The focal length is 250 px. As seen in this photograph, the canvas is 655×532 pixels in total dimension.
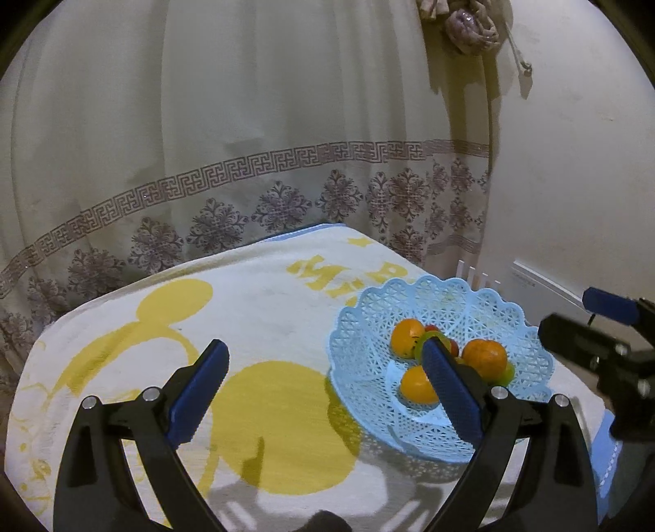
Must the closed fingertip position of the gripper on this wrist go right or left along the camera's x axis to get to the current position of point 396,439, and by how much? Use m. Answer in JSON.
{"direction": "right", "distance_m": 0.049}

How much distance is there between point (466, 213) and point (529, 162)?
348mm

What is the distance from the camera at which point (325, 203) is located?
62.4 cm

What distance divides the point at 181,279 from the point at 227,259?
10.3 cm

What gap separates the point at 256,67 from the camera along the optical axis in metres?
0.395

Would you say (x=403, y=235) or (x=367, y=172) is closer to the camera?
(x=367, y=172)

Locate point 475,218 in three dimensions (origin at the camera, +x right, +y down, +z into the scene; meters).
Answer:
(0.596, -0.202, 0.862)

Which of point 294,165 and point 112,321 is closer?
point 112,321

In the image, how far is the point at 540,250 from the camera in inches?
26.52

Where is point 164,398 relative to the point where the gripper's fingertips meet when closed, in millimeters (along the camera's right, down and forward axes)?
(-54, 9, -66)

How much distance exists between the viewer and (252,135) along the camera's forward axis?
469 mm

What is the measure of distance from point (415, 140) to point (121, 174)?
0.678 meters

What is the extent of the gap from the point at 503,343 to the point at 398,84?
591 mm

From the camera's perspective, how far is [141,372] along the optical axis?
243 mm

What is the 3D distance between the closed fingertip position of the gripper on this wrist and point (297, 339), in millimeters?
170

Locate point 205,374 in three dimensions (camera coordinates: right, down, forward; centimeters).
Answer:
(-4.9, 4.2, 8.8)

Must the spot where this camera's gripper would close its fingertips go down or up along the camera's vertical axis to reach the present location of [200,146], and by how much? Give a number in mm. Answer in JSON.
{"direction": "up", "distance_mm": 284}

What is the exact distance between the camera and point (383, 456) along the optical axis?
164mm

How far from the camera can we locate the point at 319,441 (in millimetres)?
184

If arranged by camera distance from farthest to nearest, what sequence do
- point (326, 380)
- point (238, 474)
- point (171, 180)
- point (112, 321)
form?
point (171, 180) → point (112, 321) → point (326, 380) → point (238, 474)

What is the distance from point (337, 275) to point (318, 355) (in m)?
0.140

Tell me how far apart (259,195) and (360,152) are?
263 millimetres

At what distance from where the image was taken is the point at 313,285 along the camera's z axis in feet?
1.208

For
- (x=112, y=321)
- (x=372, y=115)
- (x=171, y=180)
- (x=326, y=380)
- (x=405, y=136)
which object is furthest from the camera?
(x=405, y=136)

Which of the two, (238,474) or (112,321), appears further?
(112,321)

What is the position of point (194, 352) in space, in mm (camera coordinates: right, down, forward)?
(-167, 106, 279)

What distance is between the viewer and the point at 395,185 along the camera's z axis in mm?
620
